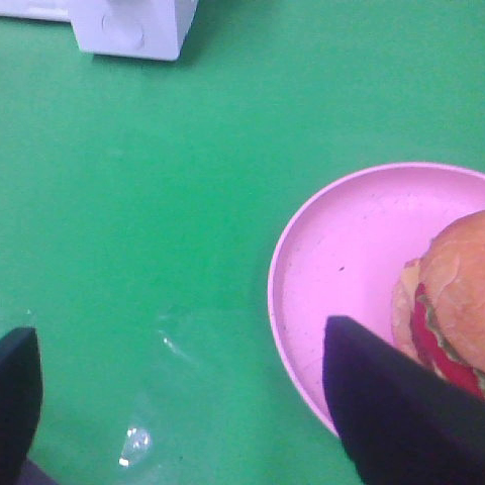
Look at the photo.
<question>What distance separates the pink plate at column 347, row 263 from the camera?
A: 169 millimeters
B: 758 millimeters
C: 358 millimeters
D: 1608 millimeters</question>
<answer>C: 358 millimeters</answer>
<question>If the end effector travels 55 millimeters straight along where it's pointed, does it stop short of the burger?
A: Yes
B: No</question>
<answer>A: Yes</answer>
